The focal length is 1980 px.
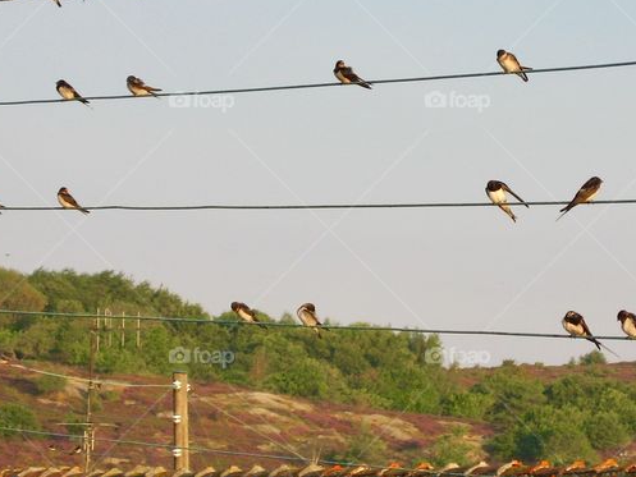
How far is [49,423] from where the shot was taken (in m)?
80.4

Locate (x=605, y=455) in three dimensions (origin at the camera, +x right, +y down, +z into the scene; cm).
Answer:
(1164, 880, 7964)

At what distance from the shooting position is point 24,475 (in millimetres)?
23616

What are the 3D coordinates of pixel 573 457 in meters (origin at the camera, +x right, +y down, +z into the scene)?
(9.87, 8.44, 76.04)

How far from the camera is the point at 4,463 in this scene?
7827 centimetres

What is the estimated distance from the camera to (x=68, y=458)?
3100 inches

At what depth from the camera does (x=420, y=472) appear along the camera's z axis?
19.8m

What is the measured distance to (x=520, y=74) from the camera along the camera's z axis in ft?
48.9

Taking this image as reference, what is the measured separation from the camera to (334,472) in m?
20.6

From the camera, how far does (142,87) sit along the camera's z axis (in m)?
23.3

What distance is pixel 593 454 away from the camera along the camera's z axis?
258ft

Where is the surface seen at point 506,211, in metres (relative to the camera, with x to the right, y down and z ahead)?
(1.50, -0.21, 15.67)
